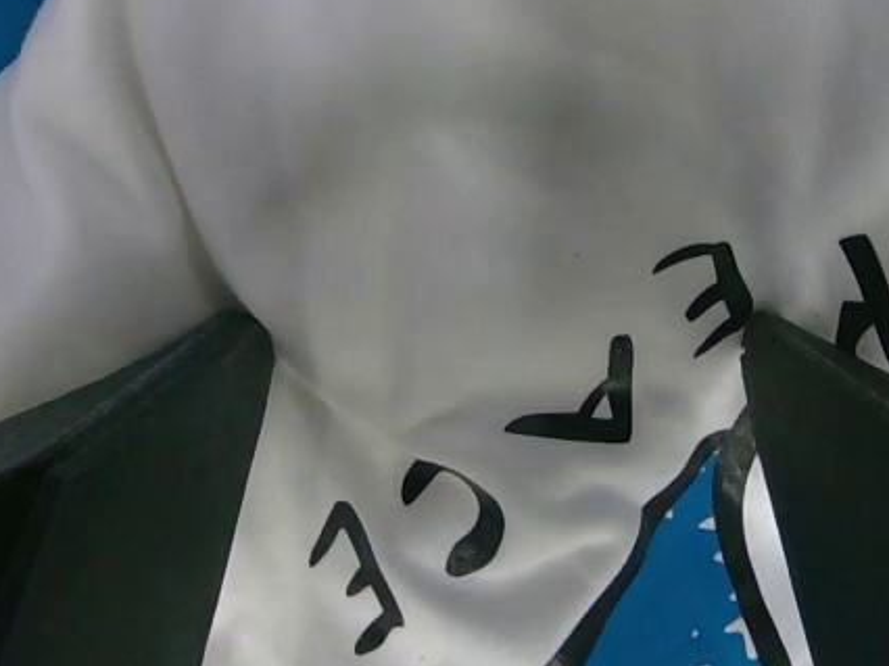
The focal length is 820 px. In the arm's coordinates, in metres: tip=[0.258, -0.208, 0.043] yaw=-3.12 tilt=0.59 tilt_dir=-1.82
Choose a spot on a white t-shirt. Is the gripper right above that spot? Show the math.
White t-shirt: pixel (483, 46)
Spot straight below the gripper: (505, 338)
Offset right in the picture ≈ -0.006 m
Offset up in the picture ≈ 0.053 m
Picture right, in the arm's axes = (cos(yaw), sin(yaw)) = (cos(-3.12), sin(-3.12)) = (-1.000, -0.022)
Picture up, in the arm's axes = (-sin(yaw), cos(yaw)) = (0.022, -1.000)
Move = offset right × picture right + offset up × picture up = -0.006 × (-1.000, -0.022) + 0.053 × (0.022, -1.000) = (0.007, -0.053) m
Goal = tip + move = (0.258, -0.208) + (0.007, -0.053) = (0.265, -0.261) m
Length of the move = √(0.007² + (-0.053)²) = 0.053 m
Lined up (within 0.02 m)? 0.053 ≥ 0.02, so no
